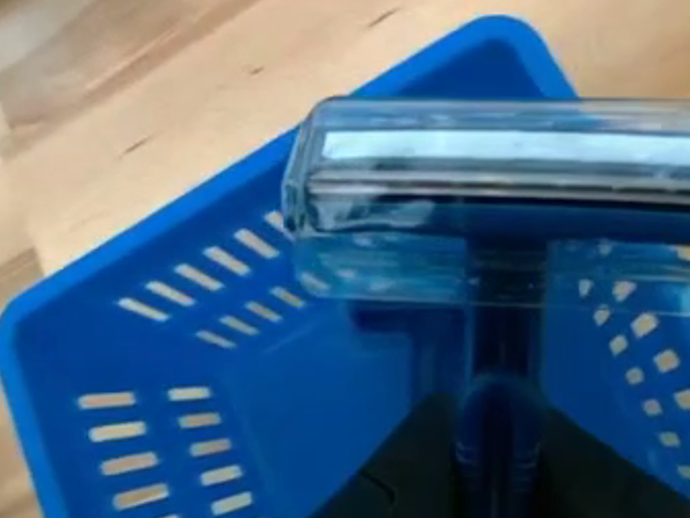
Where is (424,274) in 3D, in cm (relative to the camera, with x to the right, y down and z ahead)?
(0.8, 0.2, 6.7)

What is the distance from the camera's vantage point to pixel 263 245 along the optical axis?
0.451ft

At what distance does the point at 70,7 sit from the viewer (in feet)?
0.726

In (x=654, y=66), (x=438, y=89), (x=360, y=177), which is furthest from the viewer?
(x=654, y=66)

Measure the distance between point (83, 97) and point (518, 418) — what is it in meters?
0.183

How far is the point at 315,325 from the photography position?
0.547 ft

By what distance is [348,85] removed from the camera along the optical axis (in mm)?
183

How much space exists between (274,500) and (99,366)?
5.3 cm

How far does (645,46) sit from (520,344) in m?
0.119

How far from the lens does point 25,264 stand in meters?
0.208

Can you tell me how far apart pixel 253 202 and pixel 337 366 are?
2.15 inches

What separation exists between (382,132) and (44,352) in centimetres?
9.8

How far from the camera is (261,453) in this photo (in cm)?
16.5

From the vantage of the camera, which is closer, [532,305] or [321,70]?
[532,305]

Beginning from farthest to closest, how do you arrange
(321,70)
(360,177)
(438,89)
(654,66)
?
(321,70) > (654,66) > (438,89) > (360,177)

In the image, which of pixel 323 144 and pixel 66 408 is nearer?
pixel 323 144

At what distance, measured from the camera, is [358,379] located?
160 mm

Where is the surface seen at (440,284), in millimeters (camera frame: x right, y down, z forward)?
(10, 3, 69)

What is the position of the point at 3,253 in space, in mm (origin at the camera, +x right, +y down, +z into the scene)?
(-101, -1, 211)

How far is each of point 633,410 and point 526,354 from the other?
0.077 meters

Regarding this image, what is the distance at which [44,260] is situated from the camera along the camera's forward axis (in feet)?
0.674

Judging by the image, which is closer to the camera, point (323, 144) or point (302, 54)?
point (323, 144)

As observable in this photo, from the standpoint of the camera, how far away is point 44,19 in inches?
8.82
